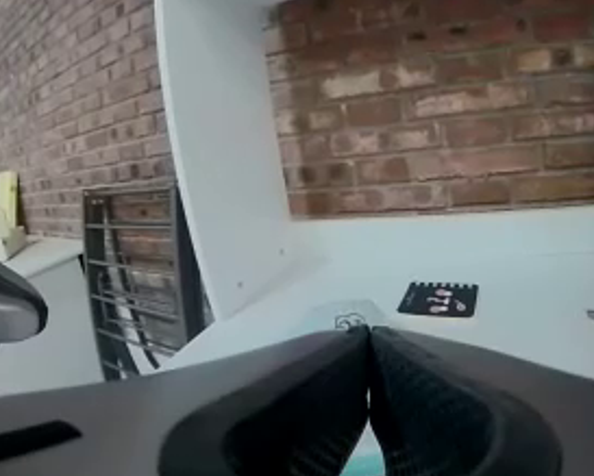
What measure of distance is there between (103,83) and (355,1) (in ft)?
2.73

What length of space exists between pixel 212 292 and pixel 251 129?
0.907 ft

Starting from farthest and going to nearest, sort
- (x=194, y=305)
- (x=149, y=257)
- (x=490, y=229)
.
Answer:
(x=149, y=257) > (x=194, y=305) > (x=490, y=229)

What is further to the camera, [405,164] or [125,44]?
[125,44]

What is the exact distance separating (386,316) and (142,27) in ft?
3.08

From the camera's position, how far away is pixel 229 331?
48.5 centimetres

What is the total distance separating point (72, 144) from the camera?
43.37 inches

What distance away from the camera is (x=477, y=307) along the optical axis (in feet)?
1.27

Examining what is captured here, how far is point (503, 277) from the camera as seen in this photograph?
425mm

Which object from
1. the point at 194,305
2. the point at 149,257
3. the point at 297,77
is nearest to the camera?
the point at 297,77

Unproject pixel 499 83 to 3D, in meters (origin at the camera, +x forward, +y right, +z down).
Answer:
(0.455, 0.347, -0.263)

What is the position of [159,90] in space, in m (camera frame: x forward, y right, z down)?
(0.819, -0.381, -0.377)

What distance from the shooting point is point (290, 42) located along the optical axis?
1.983 feet

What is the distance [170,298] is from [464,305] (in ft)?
2.87

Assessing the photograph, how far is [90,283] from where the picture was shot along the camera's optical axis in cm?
101.5

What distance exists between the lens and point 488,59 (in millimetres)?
447

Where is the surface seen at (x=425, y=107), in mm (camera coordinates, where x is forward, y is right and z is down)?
(533, 230, -236)

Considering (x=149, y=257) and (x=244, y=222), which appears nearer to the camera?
(x=244, y=222)

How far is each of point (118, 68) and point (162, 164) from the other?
329mm

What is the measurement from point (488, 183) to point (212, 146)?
19.01 inches

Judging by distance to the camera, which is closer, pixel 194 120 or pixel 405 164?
pixel 194 120

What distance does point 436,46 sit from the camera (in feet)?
1.58

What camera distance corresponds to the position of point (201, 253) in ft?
1.56
